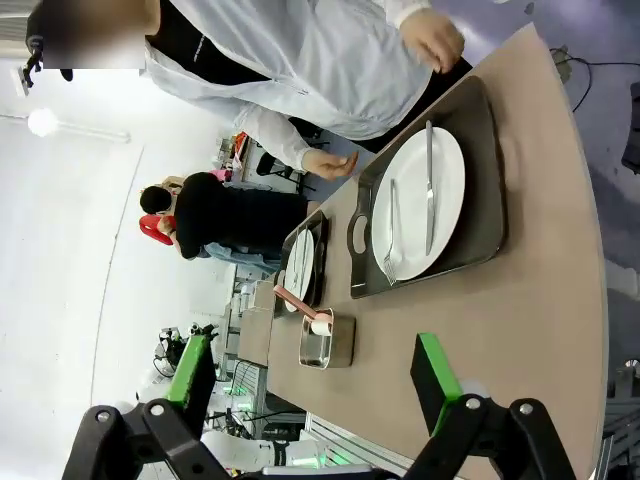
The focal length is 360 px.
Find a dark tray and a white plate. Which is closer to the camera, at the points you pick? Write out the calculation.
Dark tray: pixel (463, 112), depth ≈ 52.2 cm
White plate: pixel (407, 167), depth ≈ 64.9 cm
Depths: 52.2 < 64.9
Closer: dark tray
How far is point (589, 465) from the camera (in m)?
0.220
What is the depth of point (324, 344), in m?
0.835
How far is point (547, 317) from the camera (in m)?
0.323
